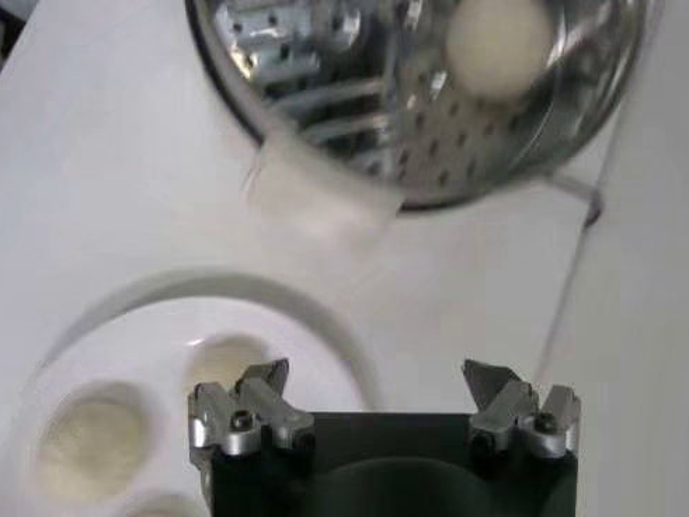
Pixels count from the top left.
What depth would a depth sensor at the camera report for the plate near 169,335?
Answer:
407 millimetres
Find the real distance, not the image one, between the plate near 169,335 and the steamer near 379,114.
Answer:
260 millimetres
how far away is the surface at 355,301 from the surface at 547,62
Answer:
270 millimetres
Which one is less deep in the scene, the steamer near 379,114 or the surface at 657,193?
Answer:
the steamer near 379,114
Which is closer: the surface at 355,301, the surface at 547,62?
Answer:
the surface at 547,62
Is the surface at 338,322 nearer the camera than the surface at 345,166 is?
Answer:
no
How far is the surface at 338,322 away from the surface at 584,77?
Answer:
296 millimetres
